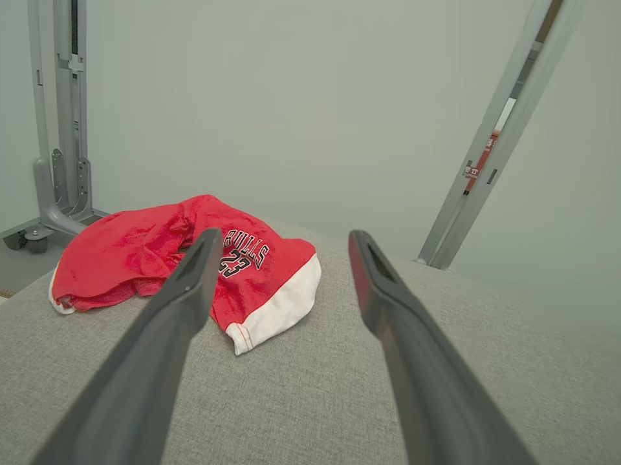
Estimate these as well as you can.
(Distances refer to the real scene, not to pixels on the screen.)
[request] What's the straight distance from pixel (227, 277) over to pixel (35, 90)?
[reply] ~79.0 centimetres
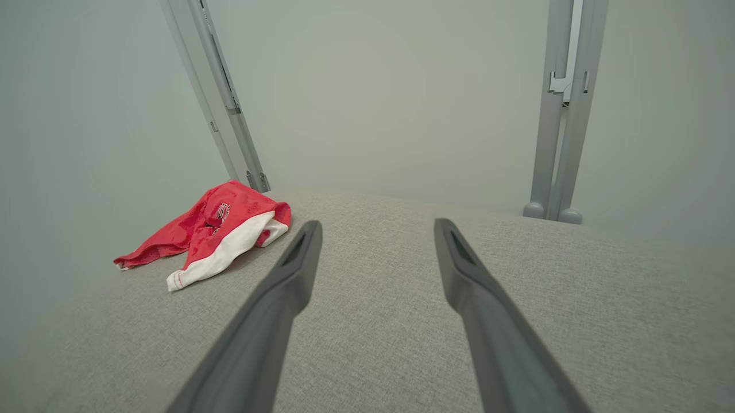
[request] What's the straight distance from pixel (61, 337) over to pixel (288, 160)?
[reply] ~81.1 centimetres
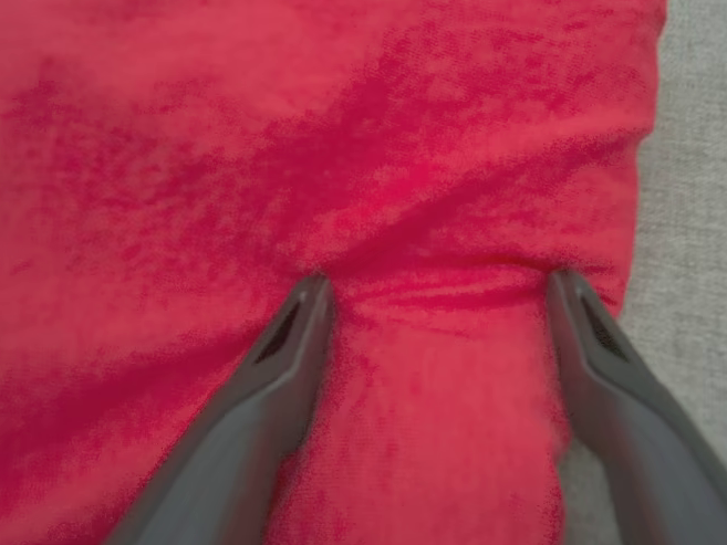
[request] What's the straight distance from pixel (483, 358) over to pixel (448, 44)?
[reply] ~5.8 centimetres
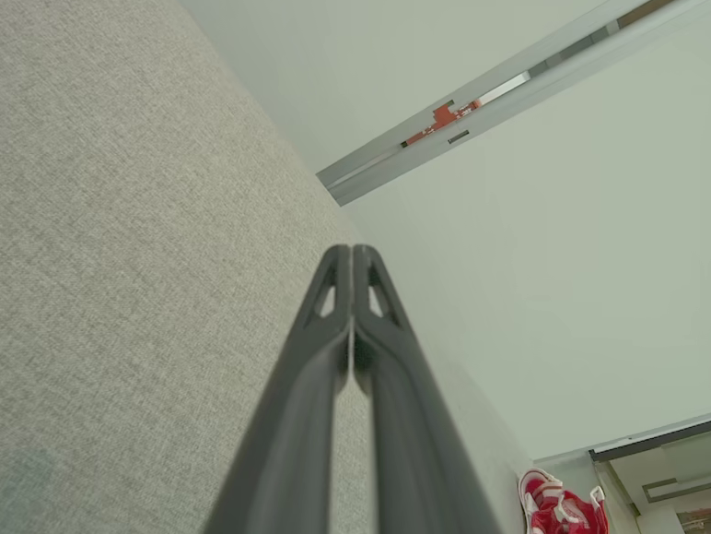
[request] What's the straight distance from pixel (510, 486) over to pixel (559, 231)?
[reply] ~44.6 centimetres
